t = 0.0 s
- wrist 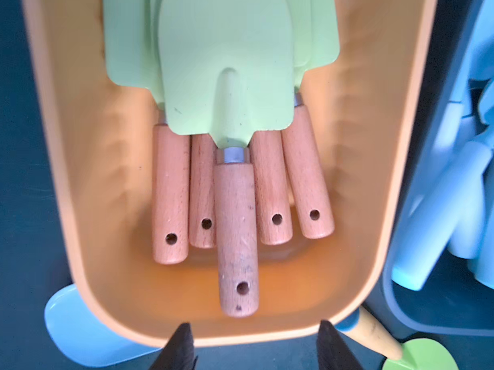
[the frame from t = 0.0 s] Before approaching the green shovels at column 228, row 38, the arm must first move 1.4 cm to the left and 8.1 cm up.
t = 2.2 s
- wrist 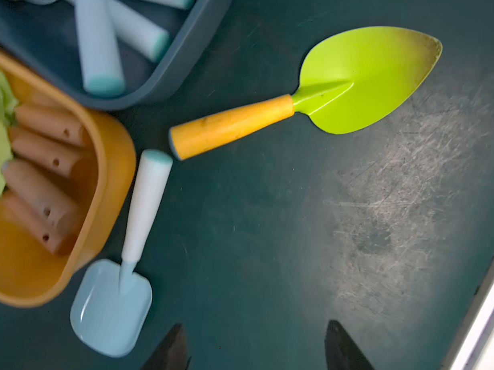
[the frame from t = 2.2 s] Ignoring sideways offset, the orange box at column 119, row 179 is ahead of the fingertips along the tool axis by 12.2 cm.
